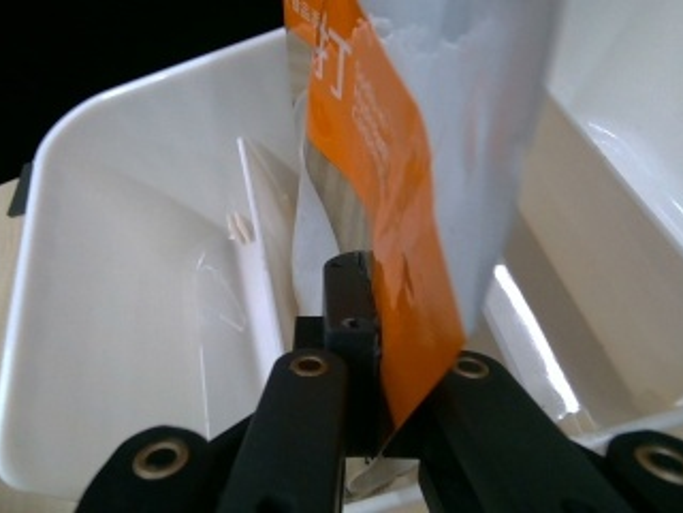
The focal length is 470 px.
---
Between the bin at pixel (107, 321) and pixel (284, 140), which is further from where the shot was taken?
pixel (284, 140)
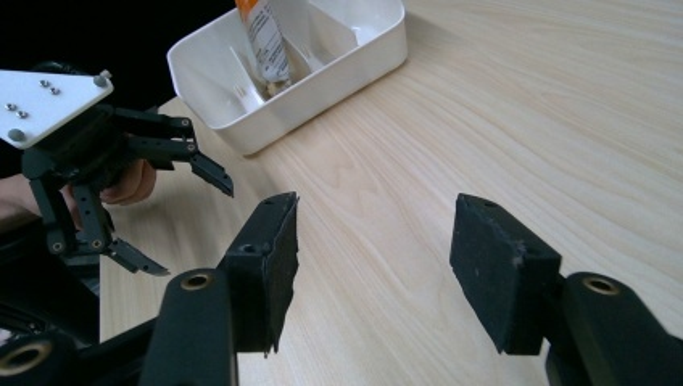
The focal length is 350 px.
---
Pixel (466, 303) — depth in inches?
8.3 in
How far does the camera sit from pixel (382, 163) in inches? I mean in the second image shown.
12.0 in
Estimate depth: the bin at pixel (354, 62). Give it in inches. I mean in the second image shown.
13.4 in
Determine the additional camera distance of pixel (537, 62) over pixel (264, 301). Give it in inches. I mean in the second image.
9.5 in
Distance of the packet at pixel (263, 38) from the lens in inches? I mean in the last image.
13.3 in
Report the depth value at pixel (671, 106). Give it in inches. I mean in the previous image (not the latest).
7.4 in
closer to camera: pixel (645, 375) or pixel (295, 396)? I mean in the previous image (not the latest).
pixel (295, 396)
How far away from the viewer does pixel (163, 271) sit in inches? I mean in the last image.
9.5 in
